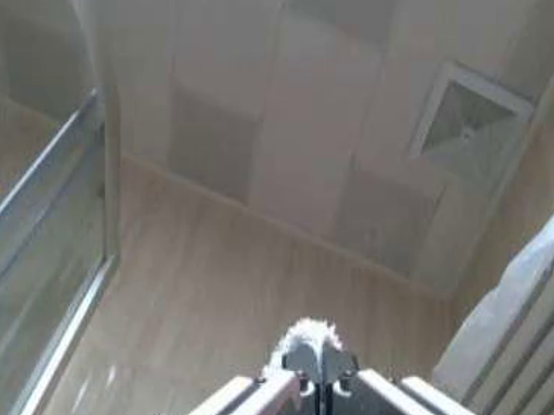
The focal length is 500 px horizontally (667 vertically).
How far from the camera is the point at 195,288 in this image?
152.5cm

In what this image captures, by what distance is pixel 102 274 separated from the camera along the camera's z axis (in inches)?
56.08

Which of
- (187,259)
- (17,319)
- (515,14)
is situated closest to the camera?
(17,319)

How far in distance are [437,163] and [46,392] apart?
117.2cm

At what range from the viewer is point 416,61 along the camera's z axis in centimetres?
136.8

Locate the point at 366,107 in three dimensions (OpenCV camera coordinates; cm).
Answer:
(26.6, -22.6, 147.0)

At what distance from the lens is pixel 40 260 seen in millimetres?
1106

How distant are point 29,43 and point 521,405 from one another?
5.096 feet

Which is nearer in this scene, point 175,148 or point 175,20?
point 175,20

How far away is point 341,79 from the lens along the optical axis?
1.45m

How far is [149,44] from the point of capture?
154.5 cm

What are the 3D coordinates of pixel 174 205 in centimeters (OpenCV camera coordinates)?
(-34.9, -0.5, 169.3)

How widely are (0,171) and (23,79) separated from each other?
0.774 feet

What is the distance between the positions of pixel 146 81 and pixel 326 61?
1.939ft

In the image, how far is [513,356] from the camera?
859 mm

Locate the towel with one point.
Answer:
[303, 339]

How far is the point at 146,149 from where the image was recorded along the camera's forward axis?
68.26 inches

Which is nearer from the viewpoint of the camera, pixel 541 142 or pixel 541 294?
pixel 541 294
